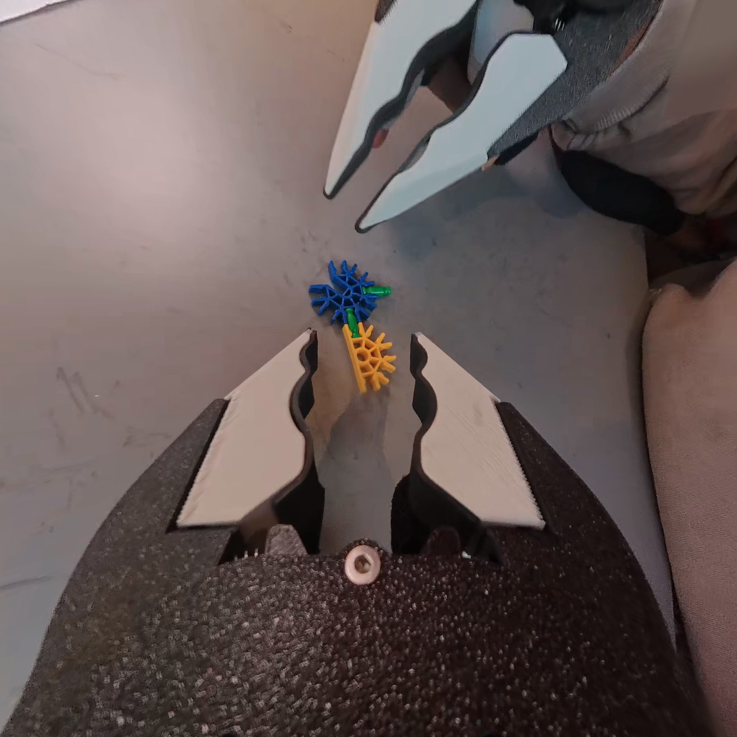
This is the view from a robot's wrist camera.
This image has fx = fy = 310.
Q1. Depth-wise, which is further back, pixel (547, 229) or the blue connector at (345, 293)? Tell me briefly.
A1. Pixel (547, 229) is farther.

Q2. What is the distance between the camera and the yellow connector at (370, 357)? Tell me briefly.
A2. Roughly 16.1 cm.

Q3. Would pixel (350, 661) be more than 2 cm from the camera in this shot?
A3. Yes.

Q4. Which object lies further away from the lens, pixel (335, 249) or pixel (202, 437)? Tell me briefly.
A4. Farther: pixel (335, 249)

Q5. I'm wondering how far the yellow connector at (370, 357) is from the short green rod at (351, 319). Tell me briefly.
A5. Best guess: 2.3 cm.

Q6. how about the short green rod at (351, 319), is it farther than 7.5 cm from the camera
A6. Yes.

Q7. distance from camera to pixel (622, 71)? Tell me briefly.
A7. I'd estimate 18.8 cm.

